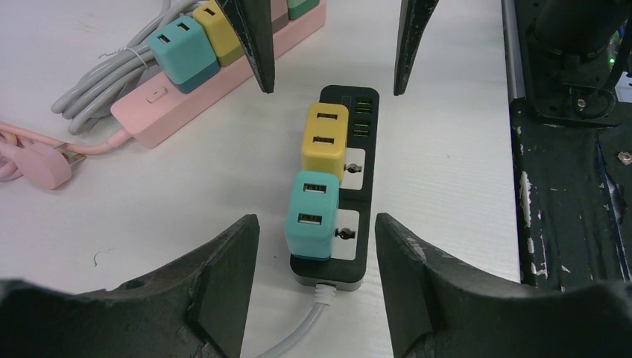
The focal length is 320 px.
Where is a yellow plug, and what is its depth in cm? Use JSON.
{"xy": [323, 148], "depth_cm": 18.8}
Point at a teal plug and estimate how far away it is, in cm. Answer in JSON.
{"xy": [310, 220], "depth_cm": 17.1}
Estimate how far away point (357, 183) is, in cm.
22.7
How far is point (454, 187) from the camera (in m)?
0.256
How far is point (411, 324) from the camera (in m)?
0.091
